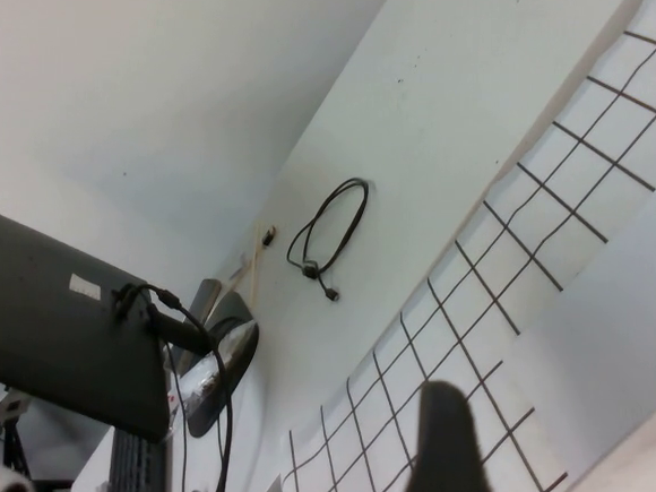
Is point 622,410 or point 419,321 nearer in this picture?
point 622,410

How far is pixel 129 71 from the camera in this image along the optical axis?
1157 mm

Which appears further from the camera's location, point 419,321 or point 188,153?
point 188,153

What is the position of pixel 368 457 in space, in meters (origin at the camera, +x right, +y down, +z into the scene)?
(0.031, 0.163, 0.529)

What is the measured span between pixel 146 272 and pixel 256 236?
1.070 feet

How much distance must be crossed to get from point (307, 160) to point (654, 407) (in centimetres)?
77.9

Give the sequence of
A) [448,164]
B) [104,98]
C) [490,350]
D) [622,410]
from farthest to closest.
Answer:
[104,98] → [448,164] → [490,350] → [622,410]

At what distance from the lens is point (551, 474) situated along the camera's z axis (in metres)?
0.37

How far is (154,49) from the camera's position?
115.1 centimetres

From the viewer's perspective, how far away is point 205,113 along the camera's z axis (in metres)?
1.21

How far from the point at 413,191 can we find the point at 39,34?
74.2 cm

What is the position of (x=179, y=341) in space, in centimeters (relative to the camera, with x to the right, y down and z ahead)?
(-19.9, 12.7, 91.6)

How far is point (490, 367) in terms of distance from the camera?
1.521ft

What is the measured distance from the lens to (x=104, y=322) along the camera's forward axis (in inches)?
32.13

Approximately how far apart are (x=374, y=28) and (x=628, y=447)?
2.914 ft

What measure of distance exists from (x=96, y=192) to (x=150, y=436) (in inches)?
25.45

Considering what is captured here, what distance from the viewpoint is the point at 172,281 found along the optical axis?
4.348 ft

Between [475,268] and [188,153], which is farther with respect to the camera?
[188,153]

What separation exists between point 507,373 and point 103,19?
3.076ft

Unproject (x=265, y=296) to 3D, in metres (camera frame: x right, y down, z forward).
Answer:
(-0.084, 0.068, 0.915)

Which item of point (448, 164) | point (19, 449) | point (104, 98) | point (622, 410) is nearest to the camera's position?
point (622, 410)

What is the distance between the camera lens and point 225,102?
1212 mm

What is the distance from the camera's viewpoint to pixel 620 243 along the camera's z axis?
0.42m
